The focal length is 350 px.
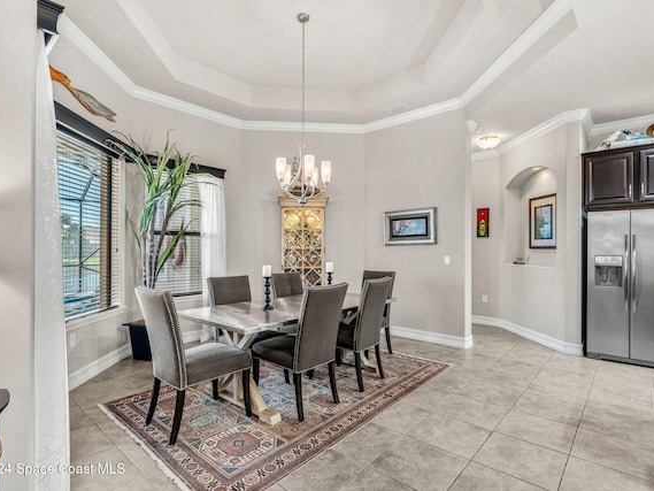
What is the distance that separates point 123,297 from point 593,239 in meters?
5.28

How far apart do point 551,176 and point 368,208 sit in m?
2.61

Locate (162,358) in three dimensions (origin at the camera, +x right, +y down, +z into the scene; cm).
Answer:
(-107, 73, 229)

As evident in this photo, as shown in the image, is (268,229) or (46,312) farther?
(268,229)

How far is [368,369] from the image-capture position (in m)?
3.45

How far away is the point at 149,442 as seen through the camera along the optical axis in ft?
7.23

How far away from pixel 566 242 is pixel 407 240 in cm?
189

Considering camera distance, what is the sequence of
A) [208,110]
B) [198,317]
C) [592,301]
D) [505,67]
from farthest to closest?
1. [208,110]
2. [592,301]
3. [505,67]
4. [198,317]

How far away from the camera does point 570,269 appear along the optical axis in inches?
160

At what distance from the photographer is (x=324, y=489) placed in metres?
1.77

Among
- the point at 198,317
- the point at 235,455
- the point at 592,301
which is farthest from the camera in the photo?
the point at 592,301

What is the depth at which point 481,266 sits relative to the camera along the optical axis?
223 inches

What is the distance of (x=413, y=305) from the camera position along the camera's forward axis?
467 cm

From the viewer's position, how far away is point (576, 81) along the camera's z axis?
3216 mm

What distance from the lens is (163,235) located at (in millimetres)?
3664

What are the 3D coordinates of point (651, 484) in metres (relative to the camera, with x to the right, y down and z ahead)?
(1.70, 1.26, 1.77)

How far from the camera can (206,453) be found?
2080mm

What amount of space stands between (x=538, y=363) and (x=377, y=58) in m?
3.75

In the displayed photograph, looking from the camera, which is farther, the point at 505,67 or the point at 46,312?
the point at 505,67

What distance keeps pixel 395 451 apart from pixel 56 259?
2.12 metres

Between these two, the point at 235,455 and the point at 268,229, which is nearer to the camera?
the point at 235,455

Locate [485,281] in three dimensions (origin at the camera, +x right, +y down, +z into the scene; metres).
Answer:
(2.60, 0.58, 5.60)

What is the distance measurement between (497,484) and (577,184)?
364 cm
